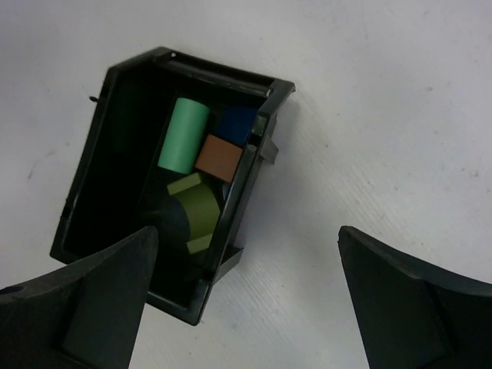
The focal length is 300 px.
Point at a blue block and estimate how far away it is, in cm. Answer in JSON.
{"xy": [238, 123], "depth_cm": 25.2}
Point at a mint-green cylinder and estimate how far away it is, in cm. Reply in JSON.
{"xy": [184, 134], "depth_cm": 25.0}
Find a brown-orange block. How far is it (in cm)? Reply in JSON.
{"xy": [219, 157], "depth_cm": 24.4}
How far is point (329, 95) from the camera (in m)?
0.25
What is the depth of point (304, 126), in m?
0.26
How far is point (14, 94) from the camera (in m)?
0.32
